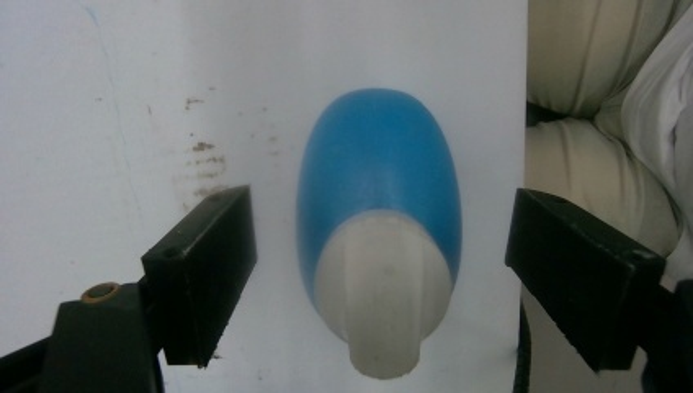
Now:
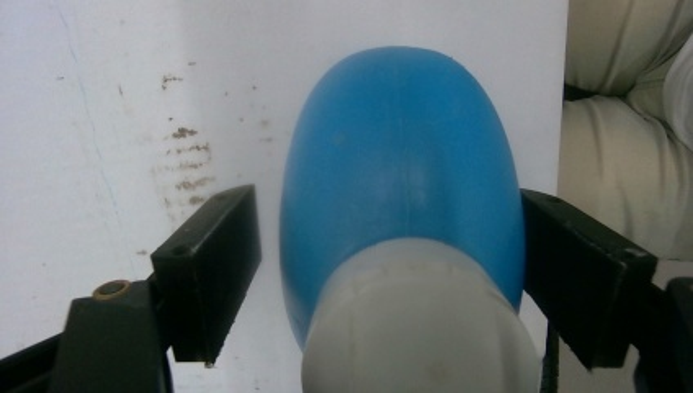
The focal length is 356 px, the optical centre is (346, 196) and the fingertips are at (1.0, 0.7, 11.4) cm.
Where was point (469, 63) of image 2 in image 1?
[433, 101]
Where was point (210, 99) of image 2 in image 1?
[226, 118]
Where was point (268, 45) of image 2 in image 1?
[278, 74]
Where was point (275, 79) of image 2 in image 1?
[282, 102]
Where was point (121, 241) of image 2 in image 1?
[142, 242]
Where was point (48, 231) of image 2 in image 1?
[77, 233]
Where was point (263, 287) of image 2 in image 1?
[260, 287]
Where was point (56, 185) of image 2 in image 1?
[87, 192]
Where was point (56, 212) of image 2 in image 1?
[86, 215]
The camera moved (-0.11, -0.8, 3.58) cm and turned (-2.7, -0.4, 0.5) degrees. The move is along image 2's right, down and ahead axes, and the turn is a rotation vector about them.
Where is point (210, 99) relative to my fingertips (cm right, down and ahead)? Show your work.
In image 1: (226, 118)
Lens distortion: small
Corrected for the turn = (226, 118) rotated by (2.7, 0.4, -0.5) degrees = (227, 101)
Disparity in x = 227 - 210 = 17 px
Pixels from centre = 227 - 346 = -119 px
Depth = (focal length * move right - pixels from centre * move ahead) / disparity = (356 * (-0.11) - (-119) * 3.58) / 17 = (-39.16 - (-426.02)) / 17 = 386.86 / 17 = 22.8 cm
Right of the camera = (x - centre x) * depth / focal length = (210 - 346) * 22.8 / 356 = -8.7 cm
Down from the camera = (y - centre y) * depth / focal length = (99 - 196) * 22.8 / 356 = -6.2 cm
From the fingertips = (right, down, depth) - fingertips = (-8.7, -6.2, 22.8) - (1.0, 0.7, 11.4) = (-9.7, -6.9, 11.4) cm
If I closed now, would that point be between the fingertips? no
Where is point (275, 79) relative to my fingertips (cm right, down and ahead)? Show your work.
In image 1: (282, 102)
Lens distortion: small
Corrected for the turn = (282, 102) rotated by (2.7, 0.4, -0.5) degrees = (283, 85)
Disparity in x = 283 - 275 = 8 px, too small to triangulate
Estimated depth ~ 21.8 cm
Right of the camera = (x - centre x) * depth / focal length = (275 - 346) * 21.8 / 356 = -4.3 cm
Down from the camera = (y - centre y) * depth / focal length = (79 - 196) * 21.8 / 356 = -7.2 cm
From the fingertips = (right, down, depth) - fingertips = (-4.3, -7.2, 21.8) - (1.0, 0.7, 11.4) = (-5.3, -7.9, 10.4) cm
If I closed now, would that point be between the fingertips? no
